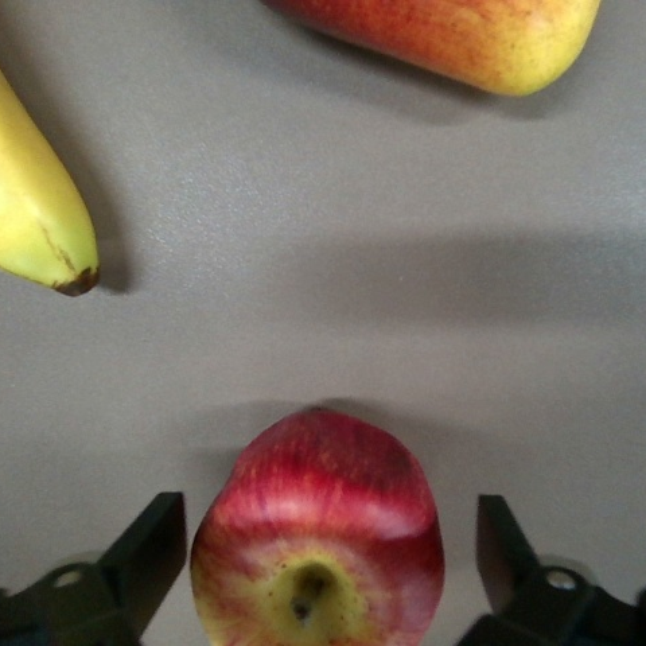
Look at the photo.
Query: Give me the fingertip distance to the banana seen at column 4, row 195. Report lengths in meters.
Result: 0.14
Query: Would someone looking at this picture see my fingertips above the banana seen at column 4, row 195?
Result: no
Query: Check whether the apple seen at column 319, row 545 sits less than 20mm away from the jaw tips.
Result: no
